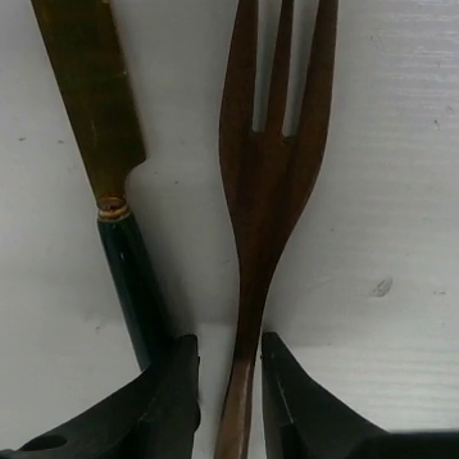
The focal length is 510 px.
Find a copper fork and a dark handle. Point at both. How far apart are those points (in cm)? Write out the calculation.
Copper fork: pixel (268, 166), depth: about 11.6 cm
Dark handle: pixel (146, 318), depth: about 14.2 cm
Offset in the image plane: about 4.9 cm
Depth offset = 14.2 - 11.6 = 2.6 cm
Distance = sqrt(offset in the image plane^2 + depth offset^2) = sqrt(4.9^2 + 2.6^2) = 5.5 cm
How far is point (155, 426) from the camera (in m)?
0.088
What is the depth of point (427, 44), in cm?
10.0
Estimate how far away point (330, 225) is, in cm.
12.6
